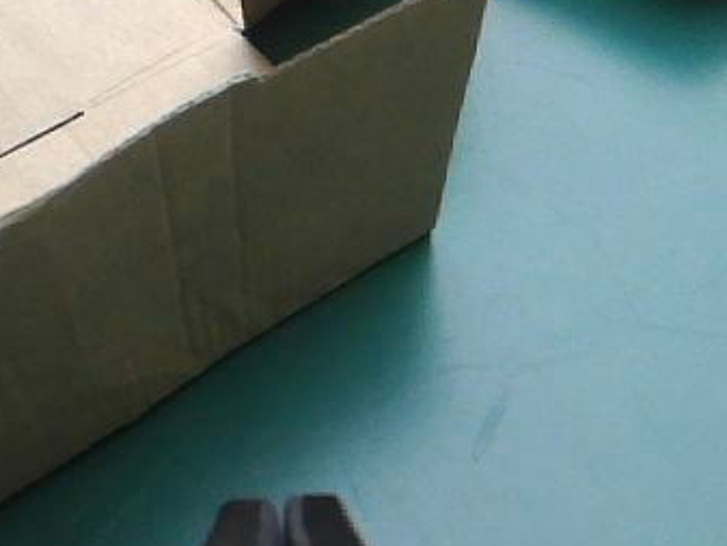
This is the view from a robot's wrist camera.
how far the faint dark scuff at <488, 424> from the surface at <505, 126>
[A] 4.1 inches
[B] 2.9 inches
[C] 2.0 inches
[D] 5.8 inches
[A]
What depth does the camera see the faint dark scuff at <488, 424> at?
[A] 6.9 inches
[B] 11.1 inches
[B]
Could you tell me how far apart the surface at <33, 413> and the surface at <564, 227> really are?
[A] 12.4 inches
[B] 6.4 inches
[B]
